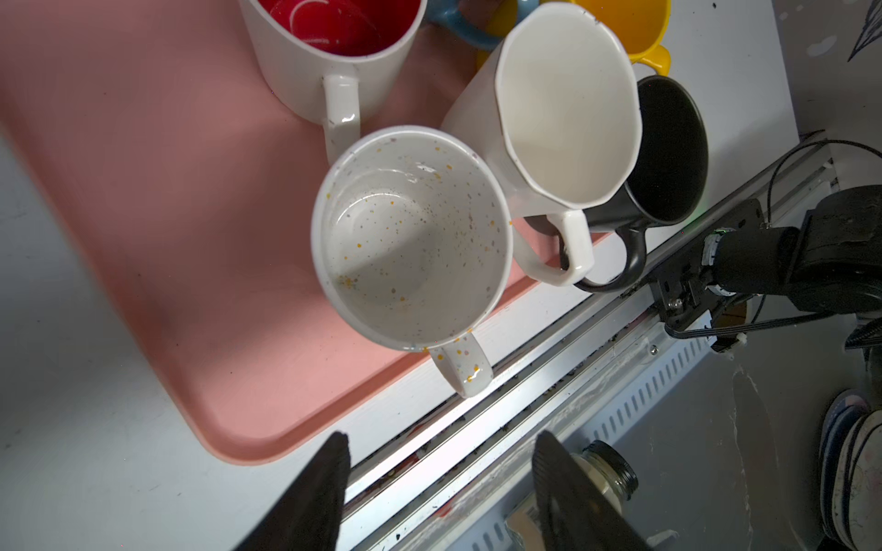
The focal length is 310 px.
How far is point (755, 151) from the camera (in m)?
0.389
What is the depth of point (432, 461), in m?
0.239
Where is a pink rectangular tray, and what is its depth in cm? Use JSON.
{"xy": [176, 167], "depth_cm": 17.6}
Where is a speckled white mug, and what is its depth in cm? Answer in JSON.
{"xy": [411, 219], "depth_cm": 22.4}
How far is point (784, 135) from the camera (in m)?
0.411
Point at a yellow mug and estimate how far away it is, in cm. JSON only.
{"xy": [635, 19], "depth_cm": 18.8}
